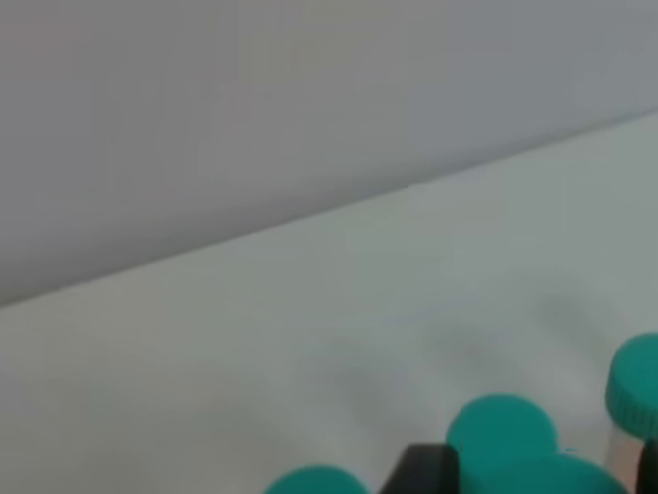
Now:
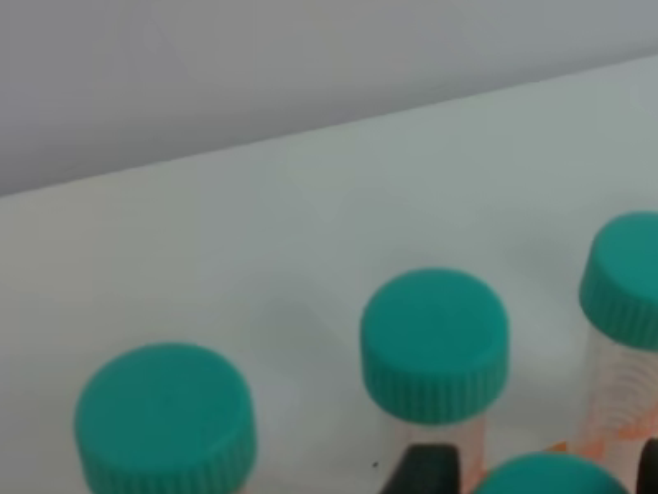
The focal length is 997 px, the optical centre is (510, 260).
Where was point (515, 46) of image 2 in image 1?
[444, 134]
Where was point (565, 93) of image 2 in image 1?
[493, 174]
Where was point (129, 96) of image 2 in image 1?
[78, 211]
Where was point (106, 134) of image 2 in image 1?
[58, 246]
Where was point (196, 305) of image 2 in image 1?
[145, 411]
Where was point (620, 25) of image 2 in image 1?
[544, 107]
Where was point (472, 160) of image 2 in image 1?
[405, 248]
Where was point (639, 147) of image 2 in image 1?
[561, 226]
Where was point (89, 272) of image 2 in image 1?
[46, 384]
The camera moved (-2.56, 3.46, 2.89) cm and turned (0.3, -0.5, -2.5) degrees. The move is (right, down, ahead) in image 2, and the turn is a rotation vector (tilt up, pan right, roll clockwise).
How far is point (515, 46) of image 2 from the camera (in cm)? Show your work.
Same point in image 1: (444, 134)
Lens distortion: small
Without the rotation = (444, 134) rotated by (-0.3, 0.5, 2.5) degrees = (458, 137)
Disparity in y = 137 - 46 = 91 px
Pixels from centre = 137 - 260 = -123 px
Depth = (focal length * move down - pixels from centre * move ahead) / disparity = (997 * 3.46 - (-123) * 2.89) / 91 = (3449.62 - (-355.47)) / 91 = 3805.09 / 91 = 41.8 cm
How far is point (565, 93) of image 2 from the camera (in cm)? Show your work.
Same point in image 1: (493, 174)
Lens distortion: small
Without the rotation = (493, 174) rotated by (-0.3, 0.5, 2.5) degrees = (505, 179)
Disparity in y = 179 - 93 = 86 px
Pixels from centre = 179 - 260 = -81 px
Depth = (focal length * move down - pixels from centre * move ahead) / disparity = (997 * 3.46 - (-81) * 2.89) / 86 = (3449.62 - (-234.09)) / 86 = 3683.71 / 86 = 42.8 cm
